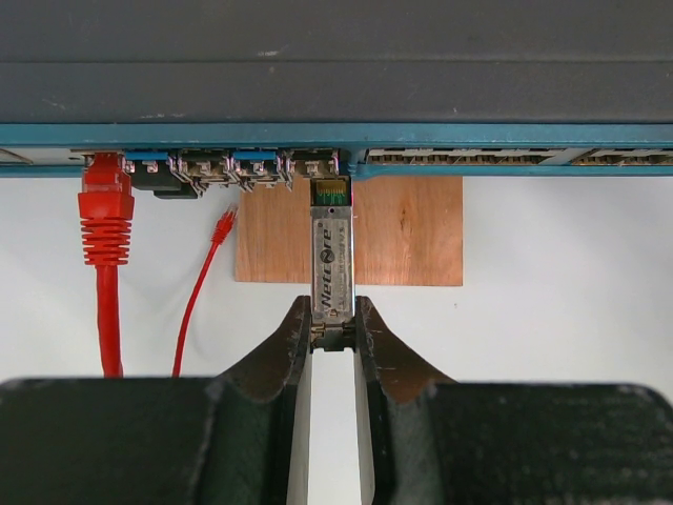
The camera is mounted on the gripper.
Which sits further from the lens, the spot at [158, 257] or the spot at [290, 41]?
The spot at [158, 257]
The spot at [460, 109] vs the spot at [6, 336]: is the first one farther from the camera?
No
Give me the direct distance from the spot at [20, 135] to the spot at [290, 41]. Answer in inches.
2.8 in
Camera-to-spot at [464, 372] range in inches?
15.7 in
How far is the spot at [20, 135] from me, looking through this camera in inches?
4.0 in
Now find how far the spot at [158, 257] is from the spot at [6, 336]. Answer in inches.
6.7 in
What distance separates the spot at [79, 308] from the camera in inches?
16.1 in
